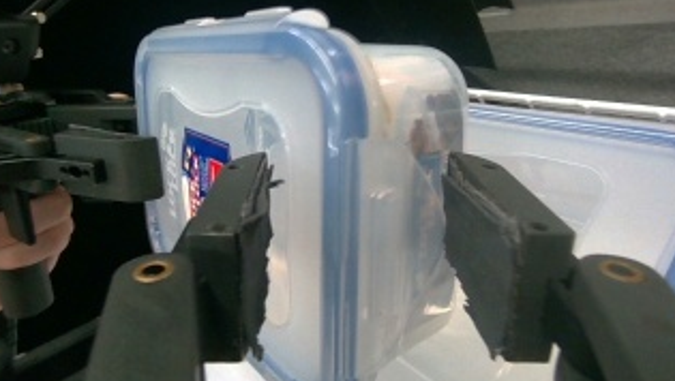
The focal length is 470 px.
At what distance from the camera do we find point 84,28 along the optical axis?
1046mm

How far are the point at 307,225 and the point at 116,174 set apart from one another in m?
0.101

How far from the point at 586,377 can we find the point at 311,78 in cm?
6.5

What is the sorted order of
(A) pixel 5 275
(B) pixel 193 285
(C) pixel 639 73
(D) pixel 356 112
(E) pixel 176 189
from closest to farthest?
(B) pixel 193 285, (D) pixel 356 112, (E) pixel 176 189, (A) pixel 5 275, (C) pixel 639 73

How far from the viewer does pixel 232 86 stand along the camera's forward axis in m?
0.125

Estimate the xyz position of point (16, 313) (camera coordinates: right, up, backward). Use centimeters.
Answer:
(-16.9, -6.5, -24.1)

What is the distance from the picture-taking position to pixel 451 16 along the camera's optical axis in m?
1.349

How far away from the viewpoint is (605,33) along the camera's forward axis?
56.17 inches

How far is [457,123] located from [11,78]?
0.225 m

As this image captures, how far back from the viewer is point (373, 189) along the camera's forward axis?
0.297 ft

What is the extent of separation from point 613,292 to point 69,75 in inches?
49.09

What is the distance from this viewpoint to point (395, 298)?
0.358 feet

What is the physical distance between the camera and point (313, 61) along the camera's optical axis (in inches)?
3.40

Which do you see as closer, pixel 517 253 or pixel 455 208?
pixel 517 253

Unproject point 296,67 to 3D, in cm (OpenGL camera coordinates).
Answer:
(-0.8, 2.5, -9.1)

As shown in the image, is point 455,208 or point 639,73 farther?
point 639,73

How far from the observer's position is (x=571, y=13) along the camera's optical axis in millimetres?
1553

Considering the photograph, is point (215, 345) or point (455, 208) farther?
point (455, 208)

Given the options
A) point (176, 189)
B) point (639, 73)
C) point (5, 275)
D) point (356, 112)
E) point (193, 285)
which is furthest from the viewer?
point (639, 73)

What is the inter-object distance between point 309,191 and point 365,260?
0.058 ft

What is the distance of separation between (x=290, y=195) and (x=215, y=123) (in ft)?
0.192

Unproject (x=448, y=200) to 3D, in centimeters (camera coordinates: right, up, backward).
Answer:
(2.3, -0.2, -9.8)

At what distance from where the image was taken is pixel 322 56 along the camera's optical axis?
0.085 metres
